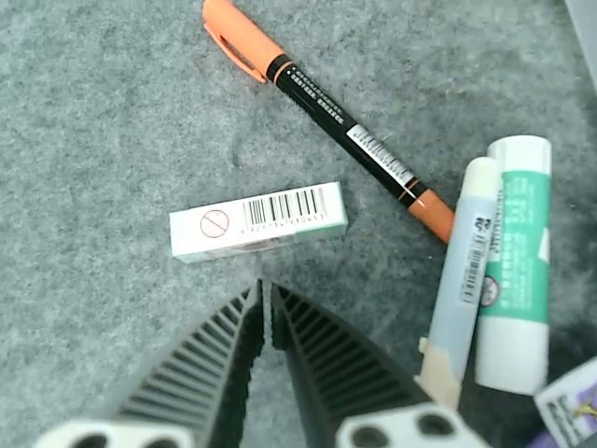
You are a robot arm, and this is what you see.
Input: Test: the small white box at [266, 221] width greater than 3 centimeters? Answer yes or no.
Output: No.
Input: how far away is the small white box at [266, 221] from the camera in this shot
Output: 14.0 centimeters.
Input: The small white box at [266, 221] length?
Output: 5.9 centimeters.
